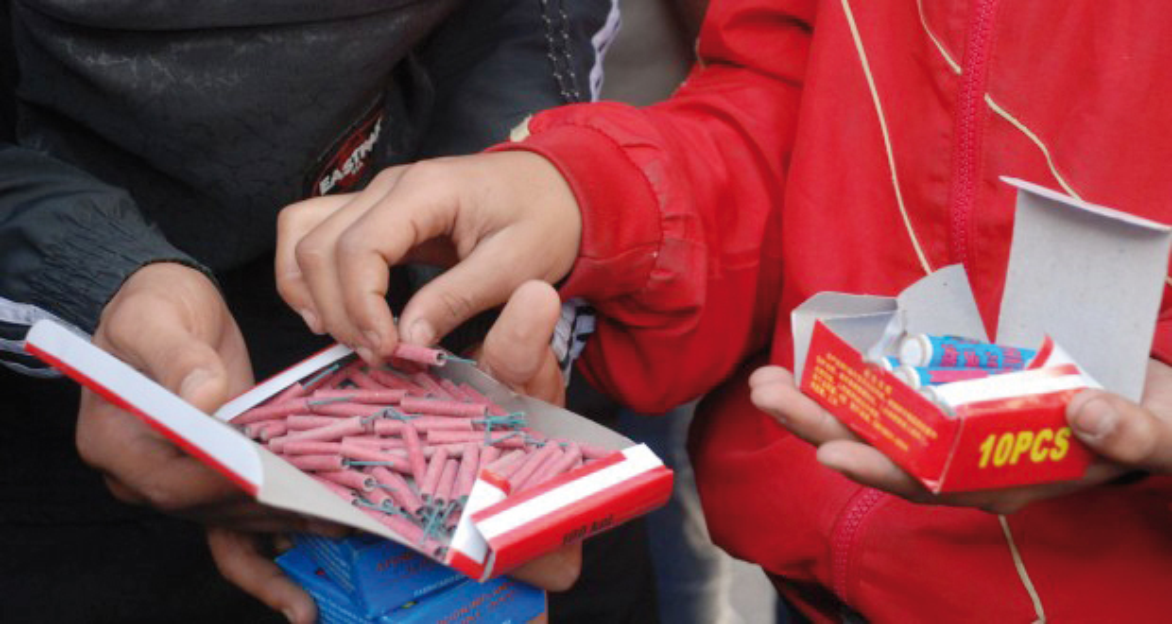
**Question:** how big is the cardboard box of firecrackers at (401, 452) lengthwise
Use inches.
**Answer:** 9.8

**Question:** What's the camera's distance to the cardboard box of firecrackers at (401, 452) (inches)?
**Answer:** 28.2

